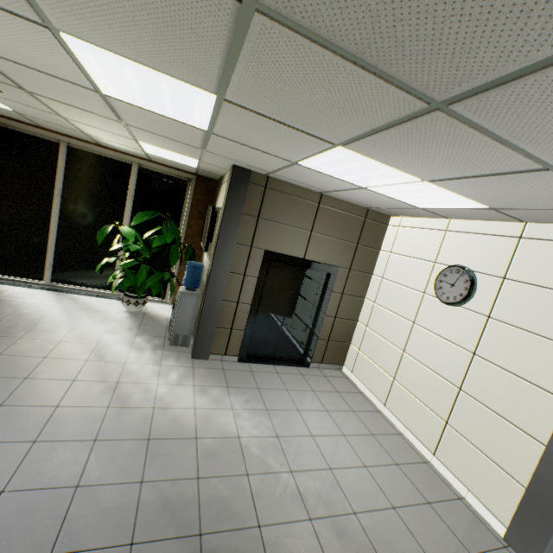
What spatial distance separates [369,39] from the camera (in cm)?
108

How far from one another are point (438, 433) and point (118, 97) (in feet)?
17.6

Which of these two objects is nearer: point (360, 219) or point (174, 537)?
point (174, 537)

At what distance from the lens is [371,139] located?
202cm

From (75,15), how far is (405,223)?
16.1ft

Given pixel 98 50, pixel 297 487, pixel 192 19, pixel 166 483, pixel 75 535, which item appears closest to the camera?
pixel 192 19

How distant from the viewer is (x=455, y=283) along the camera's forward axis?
3.82m

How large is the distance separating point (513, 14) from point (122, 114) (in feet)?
11.4

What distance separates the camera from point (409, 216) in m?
4.84

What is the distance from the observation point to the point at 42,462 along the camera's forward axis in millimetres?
2453

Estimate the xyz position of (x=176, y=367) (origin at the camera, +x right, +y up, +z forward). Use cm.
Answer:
(-159, -145, 440)

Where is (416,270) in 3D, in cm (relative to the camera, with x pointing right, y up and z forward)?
(231, 11, 457)

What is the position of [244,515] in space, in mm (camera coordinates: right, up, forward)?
(-280, -2118, 2451)

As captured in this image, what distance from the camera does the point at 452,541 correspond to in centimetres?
271

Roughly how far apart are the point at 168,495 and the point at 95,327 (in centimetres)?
355

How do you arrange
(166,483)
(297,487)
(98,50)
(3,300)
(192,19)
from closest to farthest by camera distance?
(192,19)
(98,50)
(166,483)
(297,487)
(3,300)

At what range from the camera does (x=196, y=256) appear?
7051 millimetres

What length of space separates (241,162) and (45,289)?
17.4ft

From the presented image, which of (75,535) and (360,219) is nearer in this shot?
(75,535)

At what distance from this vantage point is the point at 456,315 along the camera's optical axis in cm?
379

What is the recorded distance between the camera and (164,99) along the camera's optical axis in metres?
2.30

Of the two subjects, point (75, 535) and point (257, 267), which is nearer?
point (75, 535)

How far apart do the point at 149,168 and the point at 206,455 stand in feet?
19.8
